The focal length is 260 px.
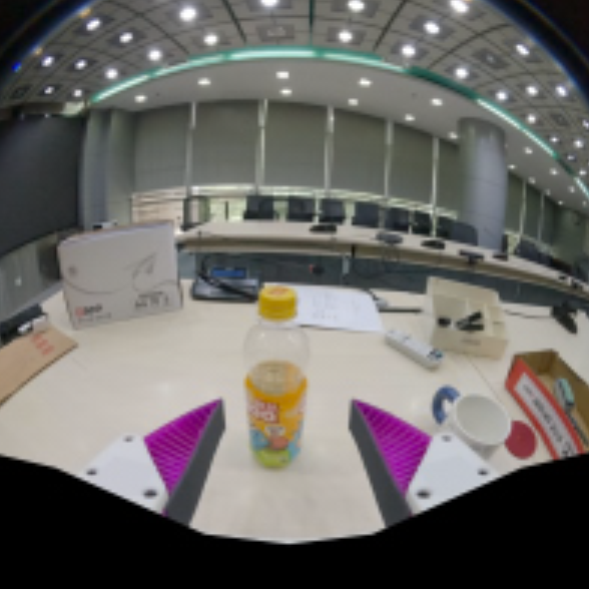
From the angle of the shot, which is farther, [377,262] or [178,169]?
[178,169]

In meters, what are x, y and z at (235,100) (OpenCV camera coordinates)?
(-1.138, -3.905, 4.076)

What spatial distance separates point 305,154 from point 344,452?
5425mm

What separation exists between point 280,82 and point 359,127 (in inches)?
83.49

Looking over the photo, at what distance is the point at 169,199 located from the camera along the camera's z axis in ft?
15.36

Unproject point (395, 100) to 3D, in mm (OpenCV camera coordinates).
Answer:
(1787, -3444, 3389)

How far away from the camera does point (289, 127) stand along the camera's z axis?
4.51 m

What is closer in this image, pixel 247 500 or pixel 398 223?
pixel 247 500

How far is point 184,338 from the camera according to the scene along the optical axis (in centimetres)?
52.1

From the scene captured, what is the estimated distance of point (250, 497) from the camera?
219 mm

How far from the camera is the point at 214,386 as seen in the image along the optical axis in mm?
392

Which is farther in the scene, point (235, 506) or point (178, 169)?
point (178, 169)

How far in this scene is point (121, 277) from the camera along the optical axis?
521 mm

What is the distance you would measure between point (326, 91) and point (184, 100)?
2690 mm

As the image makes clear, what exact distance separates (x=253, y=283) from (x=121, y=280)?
36.7cm

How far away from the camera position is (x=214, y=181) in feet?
15.47

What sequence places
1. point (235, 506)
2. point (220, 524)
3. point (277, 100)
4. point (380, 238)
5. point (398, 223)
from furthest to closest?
point (398, 223), point (277, 100), point (380, 238), point (235, 506), point (220, 524)

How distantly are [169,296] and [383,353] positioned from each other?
0.52m

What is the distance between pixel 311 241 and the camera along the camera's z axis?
1803mm

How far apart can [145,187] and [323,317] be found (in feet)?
17.81

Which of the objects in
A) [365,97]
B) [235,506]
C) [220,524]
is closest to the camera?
[220,524]

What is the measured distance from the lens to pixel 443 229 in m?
5.36

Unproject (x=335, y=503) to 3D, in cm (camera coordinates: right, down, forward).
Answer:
(4.6, 22.6, 21.5)
